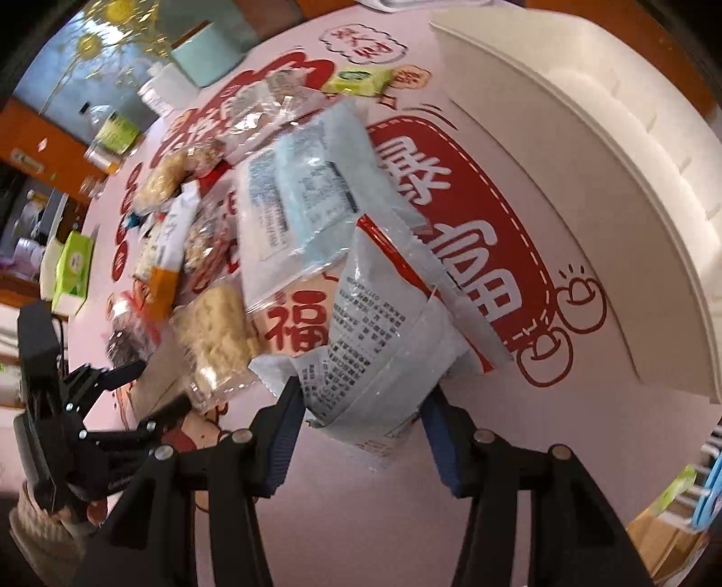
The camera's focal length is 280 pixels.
Prompt: Range to point 407,118 in cm?
Response: 18.9

Prompt: Is the separation between point 459,413 and the camera under 20 centimeters?
Response: yes

Prompt: Compute the norm of the vector from point 407,118 to point 188,197. (Unit: cm)
Response: 19.9

Prompt: Estimate the true distance between point 243,221 and point 219,284. (Unit: cm)
Response: 4.9

Prompt: I need to know if point 243,221 is closer than 10 centimeters to the camera.
Response: no

Prompt: What's the distance from my viewpoint to point 219,284 in cm?
Response: 17.1

Prompt: please estimate depth for point 188,197
(Unit: cm)
Response: 18.9

Prompt: Has point 151,154 got more than 80 centimeters of space between it and the camera?
Response: no

